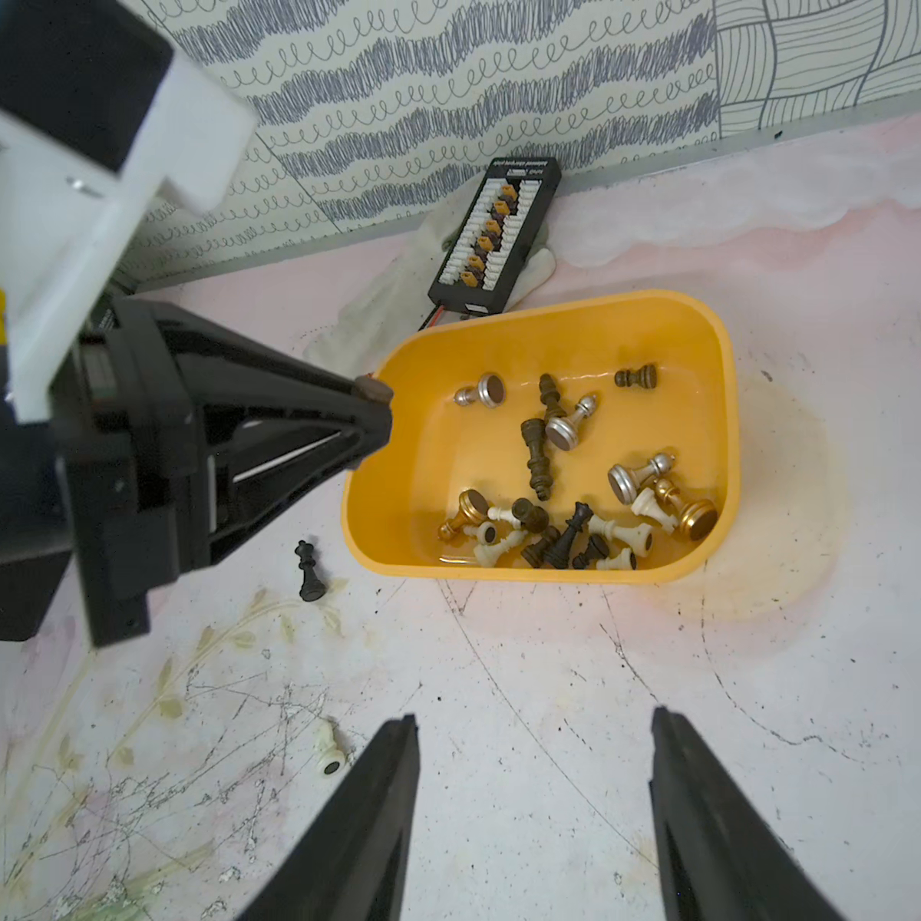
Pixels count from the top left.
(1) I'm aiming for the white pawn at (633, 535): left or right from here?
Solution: To center on the white pawn at (633, 535), the arm must translate right.
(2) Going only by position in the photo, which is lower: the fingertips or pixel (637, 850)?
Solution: Pixel (637, 850) is lower in the photo.
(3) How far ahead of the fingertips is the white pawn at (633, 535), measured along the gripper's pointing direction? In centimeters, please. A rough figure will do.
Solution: The forward distance from the fingertips along the gripper's pointing direction to the white pawn at (633, 535) is 19 cm.
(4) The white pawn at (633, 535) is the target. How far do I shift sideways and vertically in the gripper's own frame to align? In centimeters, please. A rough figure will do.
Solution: Aligning the claw with the white pawn at (633, 535) in the gripper frame takes 6 cm to the right and 9 cm down.
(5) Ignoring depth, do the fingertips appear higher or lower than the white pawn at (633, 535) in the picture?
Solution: The fingertips are lower in the picture.
